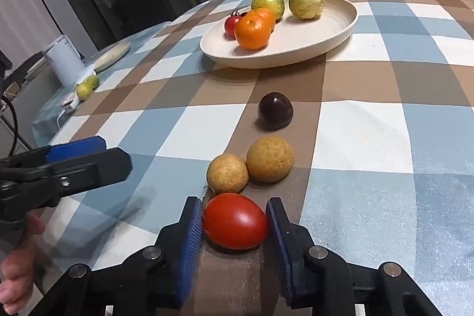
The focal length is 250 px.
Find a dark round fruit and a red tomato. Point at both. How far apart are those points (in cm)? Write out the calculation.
Dark round fruit: at (274, 108), depth ≈ 17.5 cm
Red tomato: at (233, 222), depth ≈ 11.2 cm
Offset across the image ≈ 6.8 cm
Depth offset = 17.5 - 11.2 = 6.3 cm
Distance = √(offset across the image² + depth offset²) = √(6.8² + 6.3²) = 9.3 cm
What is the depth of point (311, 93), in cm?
20.1
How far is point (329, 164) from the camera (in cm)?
14.9
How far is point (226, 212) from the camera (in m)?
0.115
